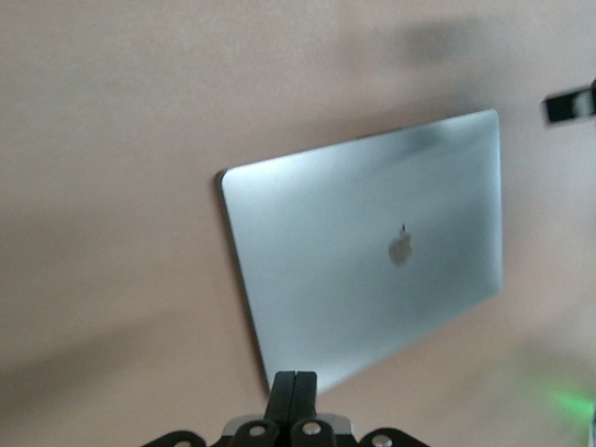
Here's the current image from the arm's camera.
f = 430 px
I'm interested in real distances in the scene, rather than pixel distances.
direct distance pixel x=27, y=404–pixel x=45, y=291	7.4 centimeters.
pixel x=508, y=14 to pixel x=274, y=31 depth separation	12.2 centimeters.
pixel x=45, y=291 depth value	27.0 centimeters.
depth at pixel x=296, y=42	32.8 centimeters.
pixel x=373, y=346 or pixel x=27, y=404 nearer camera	Pixel x=27, y=404.
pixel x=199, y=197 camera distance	30.9 centimeters.
